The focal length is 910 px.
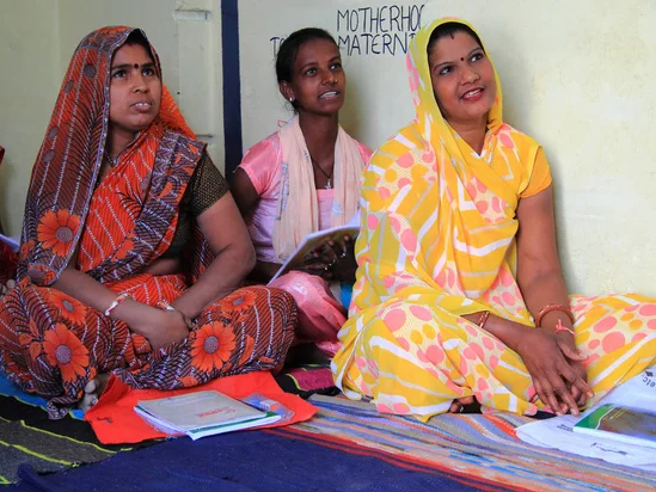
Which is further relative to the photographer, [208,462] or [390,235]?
[390,235]

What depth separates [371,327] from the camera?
284cm

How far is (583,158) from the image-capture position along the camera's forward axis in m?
3.28

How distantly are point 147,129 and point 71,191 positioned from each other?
365 mm

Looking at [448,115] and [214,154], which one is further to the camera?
[214,154]

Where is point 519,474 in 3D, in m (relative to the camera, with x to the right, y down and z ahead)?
(0.47, 0.56, 2.26)

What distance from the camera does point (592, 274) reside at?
3.32 meters

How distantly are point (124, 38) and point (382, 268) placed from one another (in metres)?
1.22

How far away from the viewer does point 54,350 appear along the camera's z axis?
286 cm

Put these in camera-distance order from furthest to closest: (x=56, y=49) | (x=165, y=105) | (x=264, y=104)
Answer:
(x=56, y=49) → (x=264, y=104) → (x=165, y=105)

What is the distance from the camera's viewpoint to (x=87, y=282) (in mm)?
3100

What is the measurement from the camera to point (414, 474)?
226 centimetres

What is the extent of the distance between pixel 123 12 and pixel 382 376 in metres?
3.17

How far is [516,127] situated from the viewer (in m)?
3.50

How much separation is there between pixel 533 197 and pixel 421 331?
0.74m

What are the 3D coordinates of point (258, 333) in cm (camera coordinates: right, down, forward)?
(-24, 30, 313)

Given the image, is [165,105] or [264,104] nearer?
[165,105]

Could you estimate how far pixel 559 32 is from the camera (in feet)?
10.8

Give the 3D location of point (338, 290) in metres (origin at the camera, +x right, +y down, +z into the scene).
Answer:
(0.04, 0.18, 3.63)

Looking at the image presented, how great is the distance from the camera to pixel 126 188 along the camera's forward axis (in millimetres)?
3221

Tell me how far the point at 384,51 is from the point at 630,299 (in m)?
1.55

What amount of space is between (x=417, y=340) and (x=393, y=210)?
48 cm

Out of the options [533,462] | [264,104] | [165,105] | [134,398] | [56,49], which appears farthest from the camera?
[56,49]
